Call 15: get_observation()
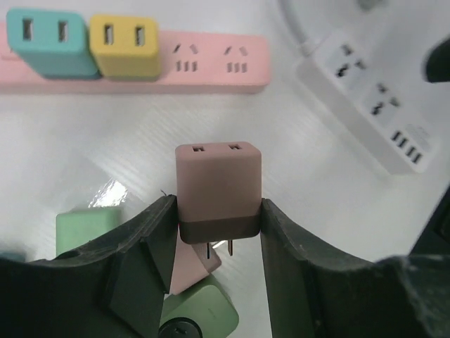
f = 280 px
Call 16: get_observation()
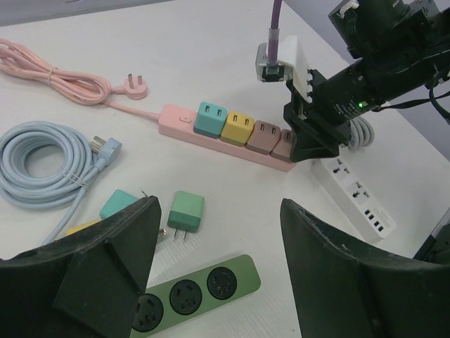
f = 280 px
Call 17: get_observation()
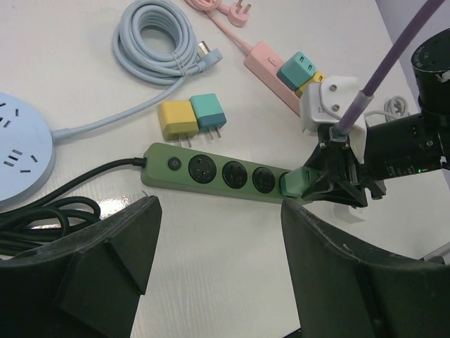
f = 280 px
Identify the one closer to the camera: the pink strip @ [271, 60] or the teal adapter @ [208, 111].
The teal adapter is nearer.
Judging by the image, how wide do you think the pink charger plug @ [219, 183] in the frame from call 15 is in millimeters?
Maybe 38 millimetres.
